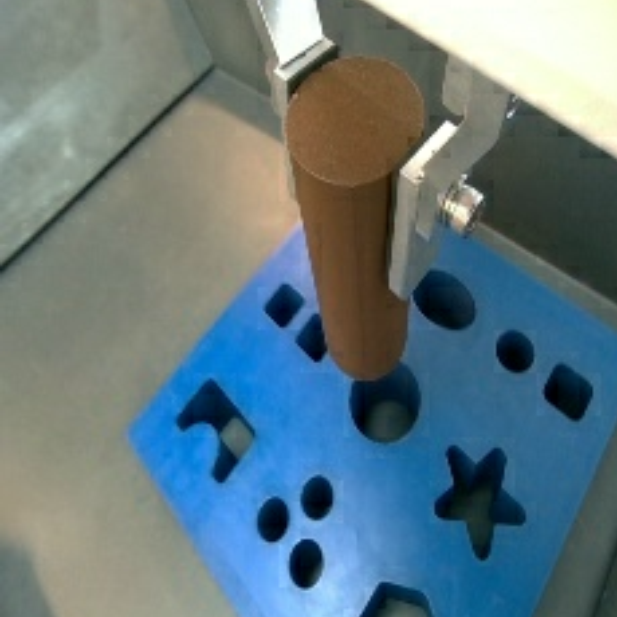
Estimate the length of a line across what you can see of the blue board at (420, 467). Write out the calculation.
Physical size ≈ 24.2 cm
Endpoints: (183, 363), (566, 532)
Size in the image = sqrt((566 - 183)^2 + (532 - 363)^2) = 419 px
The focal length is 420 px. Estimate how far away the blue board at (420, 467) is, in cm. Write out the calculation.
Depth = focal length * physical size / size in the image = 420 * 24.2 / 419 = 24.3 cm
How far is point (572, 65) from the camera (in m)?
0.07
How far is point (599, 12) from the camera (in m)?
0.07
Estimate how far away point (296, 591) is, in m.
0.22
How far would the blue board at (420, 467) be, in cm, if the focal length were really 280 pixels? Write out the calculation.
Depth = focal length * physical size / size in the image = 280 * 24.2 / 419 = 16.2 cm
